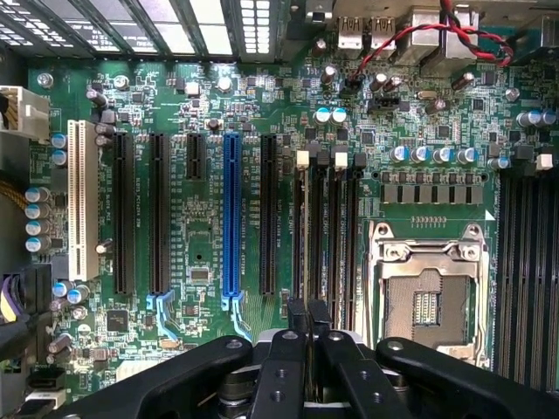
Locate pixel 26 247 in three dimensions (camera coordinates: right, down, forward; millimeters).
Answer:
(-144, 19, 194)

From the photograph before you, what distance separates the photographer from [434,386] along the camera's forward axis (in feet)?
0.302

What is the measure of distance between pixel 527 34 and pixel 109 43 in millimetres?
225

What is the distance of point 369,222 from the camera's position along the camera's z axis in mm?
202

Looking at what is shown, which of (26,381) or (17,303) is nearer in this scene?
(17,303)

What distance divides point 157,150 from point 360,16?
0.130 metres

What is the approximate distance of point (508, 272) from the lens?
20.5 cm

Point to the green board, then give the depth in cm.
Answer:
(203, 99), 19.7 cm

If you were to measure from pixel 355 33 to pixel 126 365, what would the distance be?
226 mm

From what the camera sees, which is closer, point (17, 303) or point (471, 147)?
point (17, 303)

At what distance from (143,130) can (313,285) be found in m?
0.132

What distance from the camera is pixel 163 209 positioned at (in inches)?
7.70

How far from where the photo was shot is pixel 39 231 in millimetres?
186

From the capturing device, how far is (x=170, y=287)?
200 mm

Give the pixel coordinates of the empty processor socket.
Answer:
[425,301]

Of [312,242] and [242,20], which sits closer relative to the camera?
[242,20]

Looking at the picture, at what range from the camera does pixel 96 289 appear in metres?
0.198

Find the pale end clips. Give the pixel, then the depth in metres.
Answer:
(303, 160), 0.182 metres

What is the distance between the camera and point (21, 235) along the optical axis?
0.191 metres

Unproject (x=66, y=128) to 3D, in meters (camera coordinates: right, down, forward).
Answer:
(-0.120, -0.048, 0.193)
